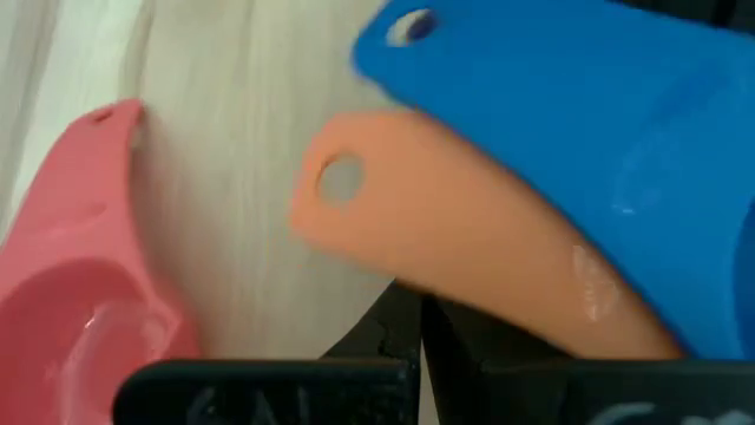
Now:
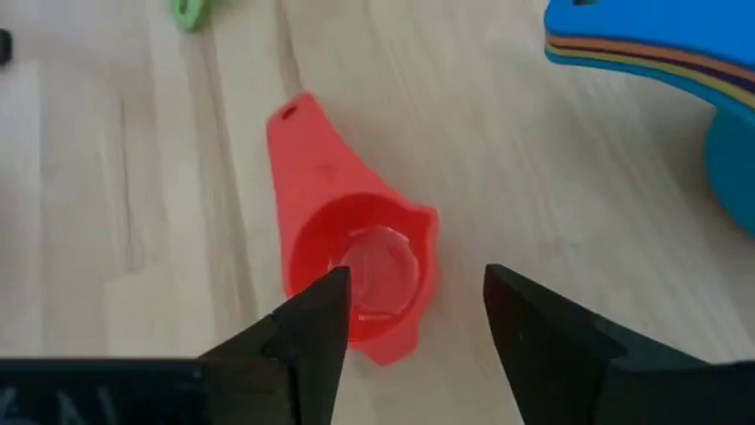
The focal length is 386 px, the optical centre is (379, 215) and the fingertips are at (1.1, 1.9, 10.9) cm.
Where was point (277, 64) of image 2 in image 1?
[122, 55]
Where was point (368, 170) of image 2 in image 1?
[133, 228]
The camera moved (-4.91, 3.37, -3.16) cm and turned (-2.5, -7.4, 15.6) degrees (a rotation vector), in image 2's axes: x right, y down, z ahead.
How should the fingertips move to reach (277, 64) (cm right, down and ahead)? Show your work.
Same point in image 1: (122, 55)
Lens distortion: small
Corrected for the turn = (122, 55) rotated by (2.5, 7.4, -15.6) degrees = (153, 113)
Shift in x = 153 - 277 = -124 px
Pixels from centre = 153 - 379 = -226 px
Depth = (focal length · move right - pixels from centre · move ahead) / shift = (386 · (-4.91) - (-226) · (-3.16)) / (-124) = (-1895.26 - 714.16) / (-124) = -2609.42 / (-124) = 21.0 cm
Right of the camera = (x - centre x) · depth / focal length = (277 - 379) · 21.0 / 386 = -5.5 cm
Down from the camera = (y - centre y) · depth / focal length = (64 - 215) · 21.0 / 386 = -8.2 cm
Offset = (right, down, depth) - fingertips = (-5.5, -8.2, 21.0) - (1.1, 1.9, 10.9) = (-6.6, -10.1, 10.1) cm
Between the fingers? no
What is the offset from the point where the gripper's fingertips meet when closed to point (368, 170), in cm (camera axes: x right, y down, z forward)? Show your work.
Same point in image 1: (133, 228)
Lens distortion: small
Corrected for the turn = (133, 228) rotated by (2.5, 7.4, -15.6) degrees = (208, 266)
Shift in x = 208 - 368 = -160 px
Pixels from centre = 208 - 379 = -171 px
Depth = (focal length · move right - pixels from centre · move ahead) / shift = (386 · (-4.91) - (-171) · (-3.16)) / (-160) = (-1895.26 - 540.36) / (-160) = -2435.62 / (-160) = 15.2 cm
Right of the camera = (x - centre x) · depth / focal length = (368 - 379) · 15.2 / 386 = -0.4 cm
Down from the camera = (y - centre y) · depth / focal length = (170 - 215) · 15.2 / 386 = -1.8 cm
Offset = (right, down, depth) - fingertips = (-0.4, -1.8, 15.2) - (1.1, 1.9, 10.9) = (-1.5, -3.7, 4.3) cm
Between the fingers? no
